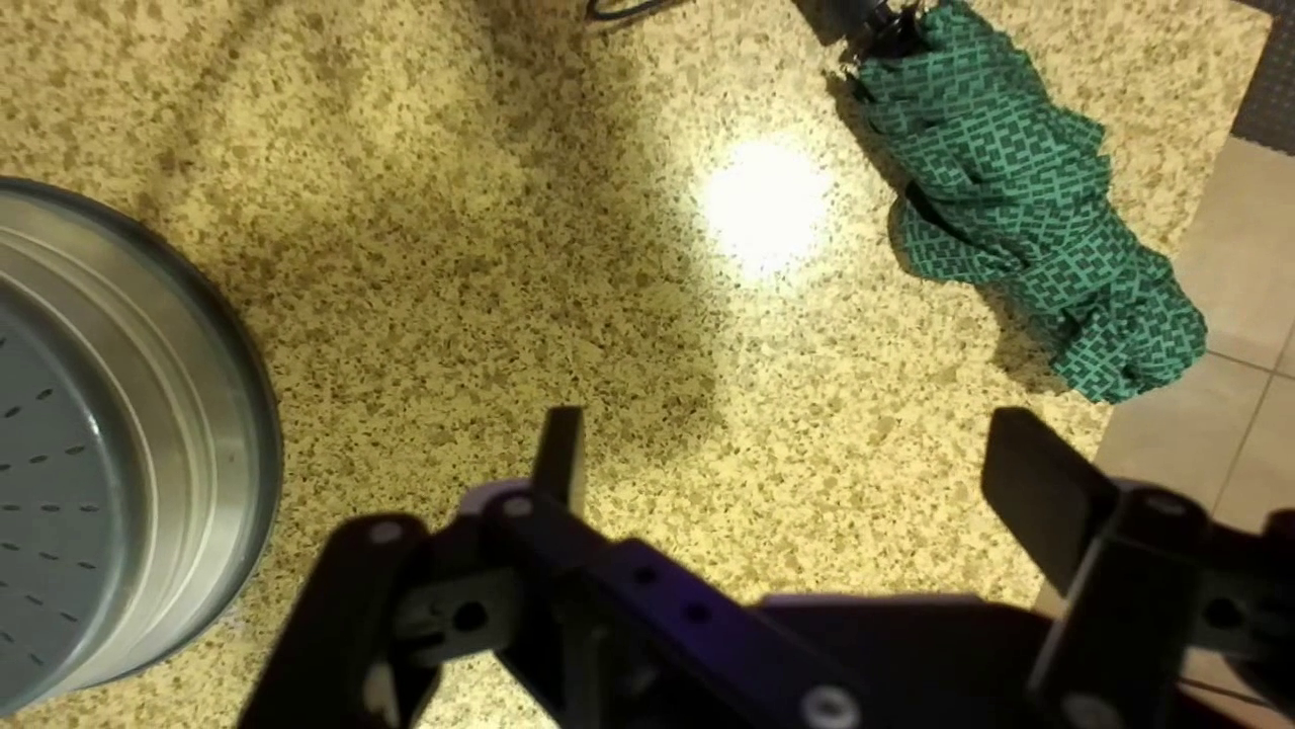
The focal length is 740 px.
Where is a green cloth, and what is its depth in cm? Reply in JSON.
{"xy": [1031, 192], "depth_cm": 31.9}
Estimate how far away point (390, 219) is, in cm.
36.4
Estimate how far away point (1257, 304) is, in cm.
117.6
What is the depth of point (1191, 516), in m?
0.113
